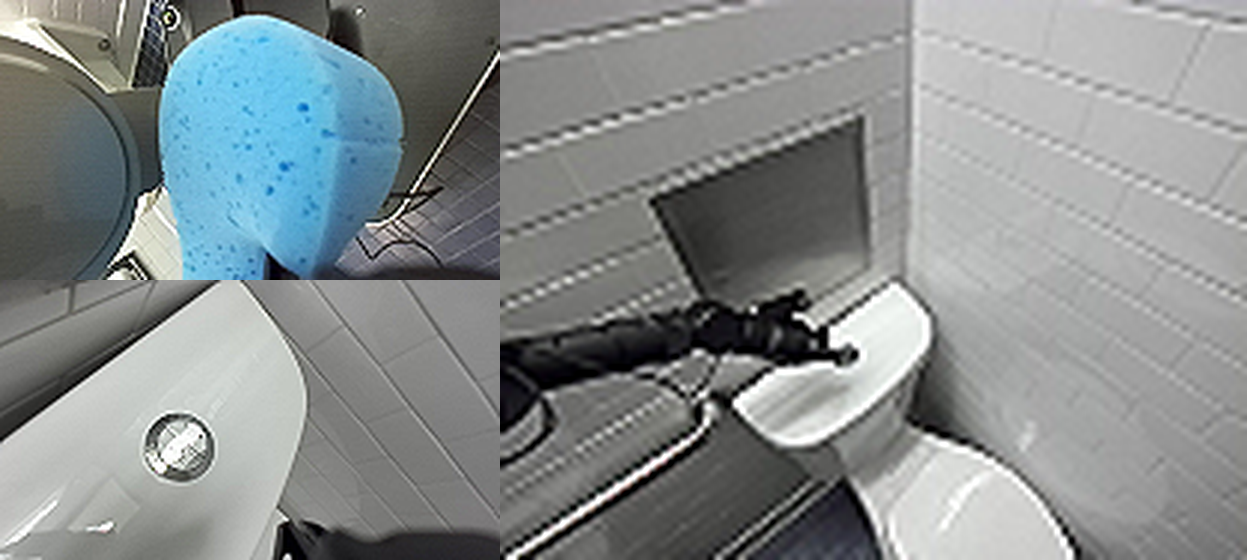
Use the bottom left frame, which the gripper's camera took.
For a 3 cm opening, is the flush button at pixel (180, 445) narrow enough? No.
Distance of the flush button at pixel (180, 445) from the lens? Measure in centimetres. 23.2
